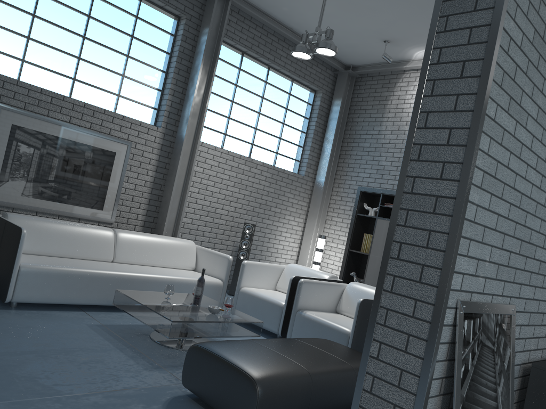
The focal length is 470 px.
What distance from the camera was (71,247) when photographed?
461 cm

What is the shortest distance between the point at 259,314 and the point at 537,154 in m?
3.16

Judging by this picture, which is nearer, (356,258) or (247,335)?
(247,335)

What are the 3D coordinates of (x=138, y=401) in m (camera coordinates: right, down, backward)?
(-0.74, 1.09, -2.62)

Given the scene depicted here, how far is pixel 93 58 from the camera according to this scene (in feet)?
18.1

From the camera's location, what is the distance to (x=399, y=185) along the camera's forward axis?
206 centimetres

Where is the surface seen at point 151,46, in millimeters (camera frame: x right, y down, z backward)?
(-1545, -2012, -5997)

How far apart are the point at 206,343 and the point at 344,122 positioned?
19.4ft

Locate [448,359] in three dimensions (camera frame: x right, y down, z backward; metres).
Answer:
(0.72, 0.64, -1.94)

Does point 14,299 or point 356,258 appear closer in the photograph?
point 14,299

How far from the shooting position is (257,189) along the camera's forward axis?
7273mm

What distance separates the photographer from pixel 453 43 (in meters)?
2.01

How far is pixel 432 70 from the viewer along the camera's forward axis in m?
2.06

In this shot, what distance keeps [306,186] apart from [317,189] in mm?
203

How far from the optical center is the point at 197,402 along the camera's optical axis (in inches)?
109

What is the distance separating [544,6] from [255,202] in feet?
17.7

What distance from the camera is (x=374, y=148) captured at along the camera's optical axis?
25.2ft

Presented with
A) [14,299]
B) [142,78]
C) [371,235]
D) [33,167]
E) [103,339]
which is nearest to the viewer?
[103,339]

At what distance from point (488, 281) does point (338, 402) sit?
1265mm

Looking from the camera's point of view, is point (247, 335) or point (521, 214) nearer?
point (521, 214)

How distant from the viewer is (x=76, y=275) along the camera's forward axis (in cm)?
409

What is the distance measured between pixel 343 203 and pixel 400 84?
83.0 inches

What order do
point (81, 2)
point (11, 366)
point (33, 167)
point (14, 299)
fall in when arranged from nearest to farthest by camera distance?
point (11, 366)
point (14, 299)
point (33, 167)
point (81, 2)
